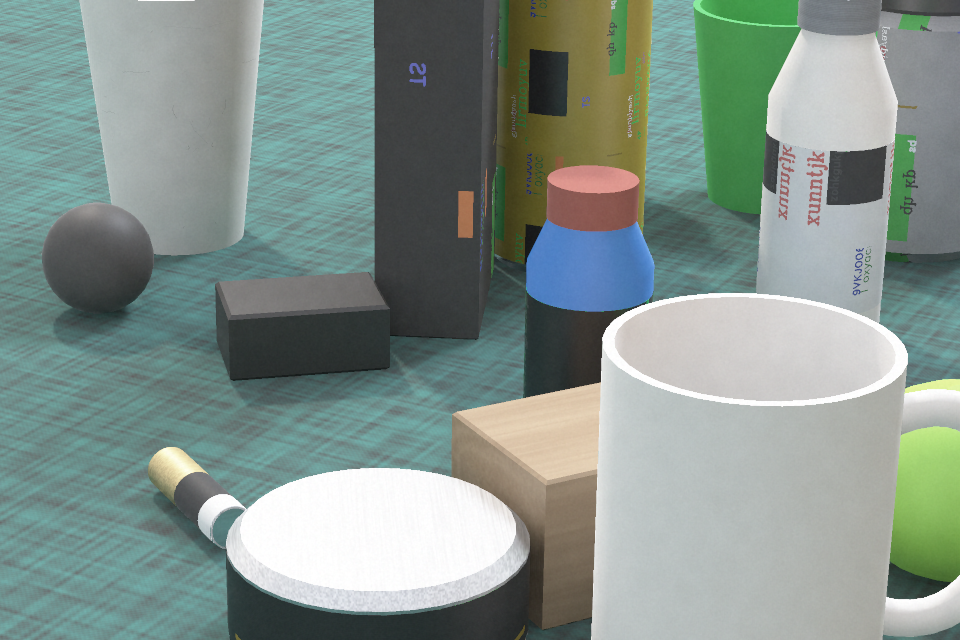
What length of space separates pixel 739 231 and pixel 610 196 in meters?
0.267

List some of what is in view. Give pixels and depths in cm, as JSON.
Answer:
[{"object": "bottle", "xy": [829, 162], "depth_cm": 82.5}, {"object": "ball", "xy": [97, 258], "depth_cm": 85.4}]

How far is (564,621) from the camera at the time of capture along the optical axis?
651mm

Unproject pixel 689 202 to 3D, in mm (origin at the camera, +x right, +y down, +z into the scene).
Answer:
(94, -53, 1020)

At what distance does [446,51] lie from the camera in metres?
0.819

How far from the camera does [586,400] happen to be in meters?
0.685

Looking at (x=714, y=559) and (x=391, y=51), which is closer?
(x=714, y=559)

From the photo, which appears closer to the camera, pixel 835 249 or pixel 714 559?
pixel 714 559

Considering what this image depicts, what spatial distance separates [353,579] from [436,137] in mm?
267

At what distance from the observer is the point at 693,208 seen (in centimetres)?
101.2

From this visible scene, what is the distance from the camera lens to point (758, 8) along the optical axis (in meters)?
1.030

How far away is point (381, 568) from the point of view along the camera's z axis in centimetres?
60.8

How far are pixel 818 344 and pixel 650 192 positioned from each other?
0.429 m

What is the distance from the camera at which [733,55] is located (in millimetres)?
977

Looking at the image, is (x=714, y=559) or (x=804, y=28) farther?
(x=804, y=28)

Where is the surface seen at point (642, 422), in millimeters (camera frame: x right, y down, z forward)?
(40, 25, 558)

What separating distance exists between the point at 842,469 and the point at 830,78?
296mm

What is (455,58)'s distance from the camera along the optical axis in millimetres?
820
